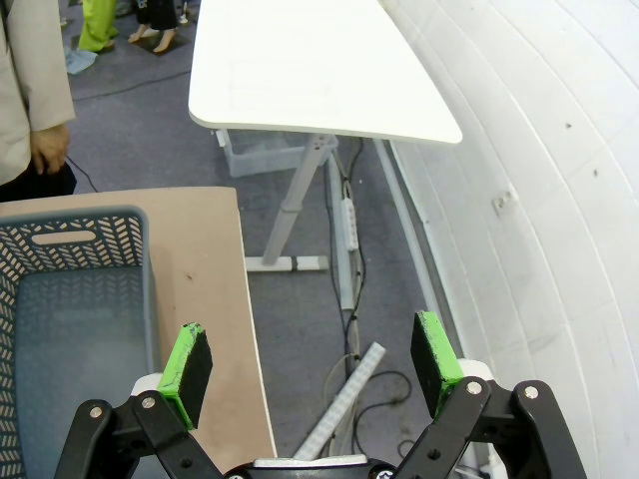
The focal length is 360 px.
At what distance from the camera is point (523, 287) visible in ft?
3.79

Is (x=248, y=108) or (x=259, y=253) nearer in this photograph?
(x=248, y=108)

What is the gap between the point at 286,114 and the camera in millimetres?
639

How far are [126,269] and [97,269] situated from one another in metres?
0.04

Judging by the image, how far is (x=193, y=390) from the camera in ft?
0.35

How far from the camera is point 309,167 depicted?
91.9 centimetres

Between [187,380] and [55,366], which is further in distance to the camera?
[55,366]

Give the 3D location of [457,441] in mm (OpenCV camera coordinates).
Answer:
(31, 44, 71)

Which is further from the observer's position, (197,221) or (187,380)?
(197,221)

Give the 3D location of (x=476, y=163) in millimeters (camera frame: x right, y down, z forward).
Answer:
(632, -346, 1352)

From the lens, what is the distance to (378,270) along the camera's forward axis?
1605mm

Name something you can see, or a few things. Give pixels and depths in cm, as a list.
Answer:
- white side table [310,69]: 73.2 cm

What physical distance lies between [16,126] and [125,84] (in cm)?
150.4

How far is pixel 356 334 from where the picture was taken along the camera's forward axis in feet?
4.71

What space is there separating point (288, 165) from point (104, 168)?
0.87 meters

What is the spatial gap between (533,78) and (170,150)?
1570 millimetres

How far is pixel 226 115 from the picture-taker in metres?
0.60

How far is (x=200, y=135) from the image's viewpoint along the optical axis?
1.68 m
